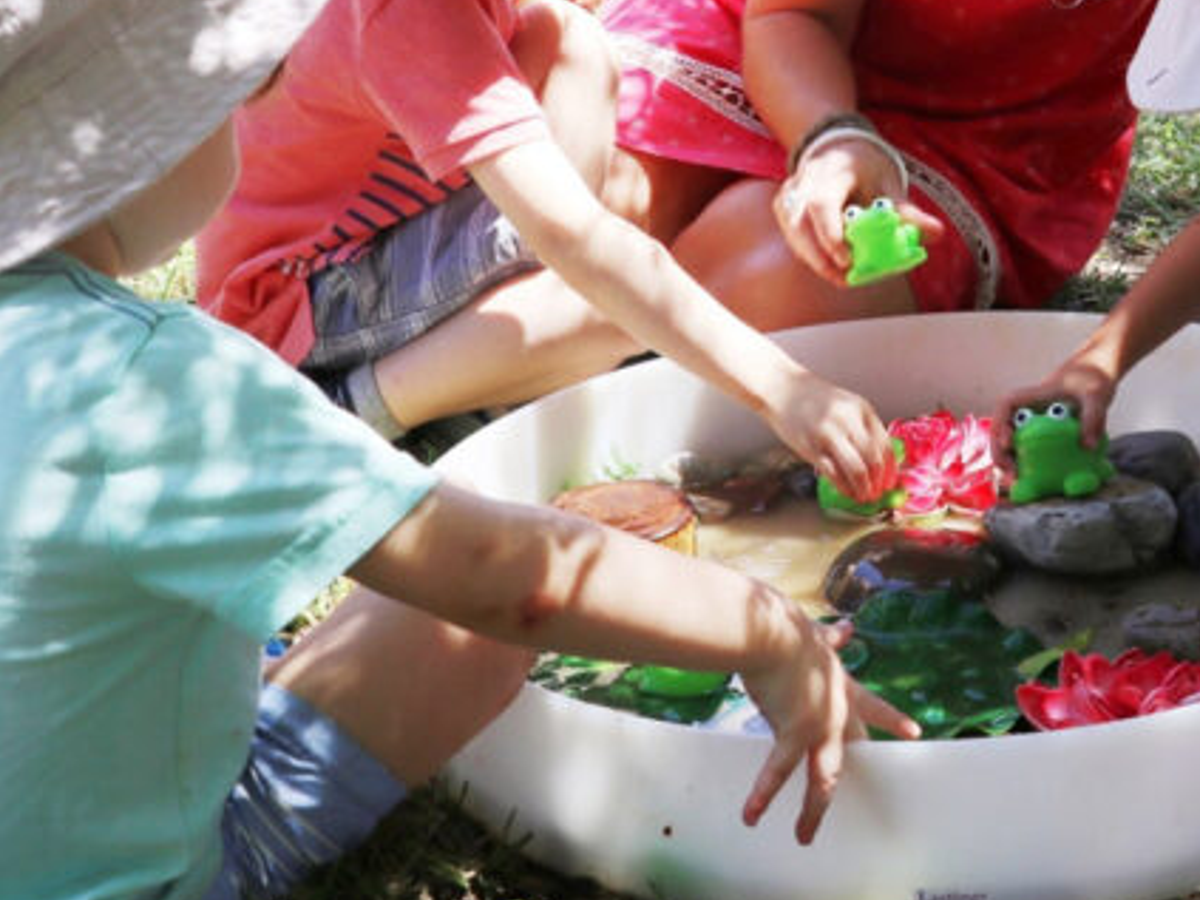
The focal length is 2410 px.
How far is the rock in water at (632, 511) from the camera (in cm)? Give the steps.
Edges: (552, 500), (696, 548)
True size ≈ 16.2 cm
Size in pixels = √((696 − 552)² + (548 − 500)²) = 152 px
Depth = focal length × true size ÷ size in pixels = 2410 × 16.2 ÷ 152 = 256.9 cm
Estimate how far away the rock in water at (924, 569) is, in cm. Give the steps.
Edges: (821, 589), (1003, 563)
True size ≈ 18.8 cm
Size in pixels = √((1003 − 821)² + (589 − 563)²) = 184 px
Depth = focal length × true size ÷ size in pixels = 2410 × 18.8 ÷ 184 = 246.2 cm
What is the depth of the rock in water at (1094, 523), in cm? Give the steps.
Edges: (996, 547), (1175, 504)
True size ≈ 18.9 cm
Size in pixels = √((1175 − 996)² + (547 − 504)²) = 184 px
Depth = focal length × true size ÷ size in pixels = 2410 × 18.9 ÷ 184 = 247.5 cm
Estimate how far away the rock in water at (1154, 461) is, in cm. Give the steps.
Edges: (1108, 440), (1198, 474)
True size ≈ 10.5 cm
Size in pixels = √((1198 − 1108)² + (474 − 440)²) = 96 px
Depth = focal length × true size ÷ size in pixels = 2410 × 10.5 ÷ 96 = 263.6 cm
